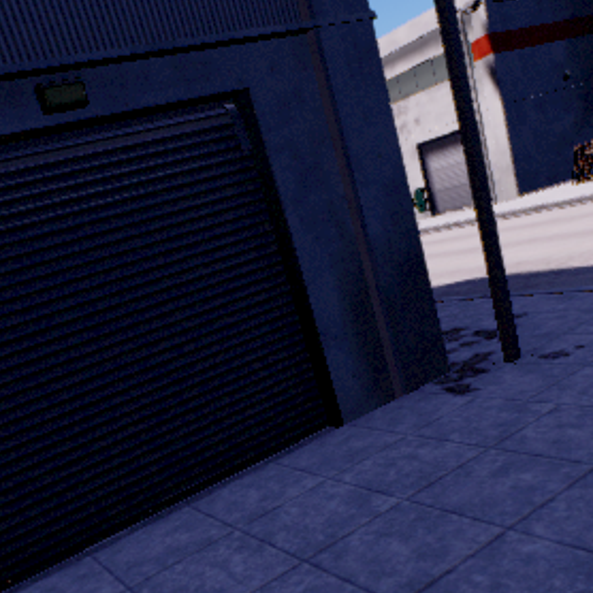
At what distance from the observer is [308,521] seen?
21.3 ft

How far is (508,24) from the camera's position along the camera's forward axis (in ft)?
133

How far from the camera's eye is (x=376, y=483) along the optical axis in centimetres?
698

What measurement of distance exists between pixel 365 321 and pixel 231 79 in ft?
11.4

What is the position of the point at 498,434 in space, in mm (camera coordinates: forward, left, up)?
(7408, -2217, -1549)

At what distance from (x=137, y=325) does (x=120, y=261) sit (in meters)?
0.76

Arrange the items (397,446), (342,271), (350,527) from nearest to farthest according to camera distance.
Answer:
(350,527) < (397,446) < (342,271)

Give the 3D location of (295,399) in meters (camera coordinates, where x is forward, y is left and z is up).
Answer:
(9.36, 0.02, -1.48)

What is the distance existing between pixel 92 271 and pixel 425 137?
1552 inches

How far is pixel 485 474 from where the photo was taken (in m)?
6.49

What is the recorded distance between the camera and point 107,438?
7.88 meters

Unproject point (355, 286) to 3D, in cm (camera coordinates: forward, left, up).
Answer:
(962, -80, 6)

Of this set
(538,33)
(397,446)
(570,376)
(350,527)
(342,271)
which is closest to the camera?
(350,527)

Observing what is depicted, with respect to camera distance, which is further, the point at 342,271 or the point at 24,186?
the point at 342,271

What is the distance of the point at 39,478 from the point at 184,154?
13.8 feet

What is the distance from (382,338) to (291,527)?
392 cm

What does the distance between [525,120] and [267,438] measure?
36.4 meters

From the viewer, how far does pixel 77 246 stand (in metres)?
7.90

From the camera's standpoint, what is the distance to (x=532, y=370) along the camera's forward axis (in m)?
9.29

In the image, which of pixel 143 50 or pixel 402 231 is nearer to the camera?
pixel 143 50

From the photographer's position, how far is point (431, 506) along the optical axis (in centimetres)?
612

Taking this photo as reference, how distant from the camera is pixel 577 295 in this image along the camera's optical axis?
12.9 metres

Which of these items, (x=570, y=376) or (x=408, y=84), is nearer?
(x=570, y=376)
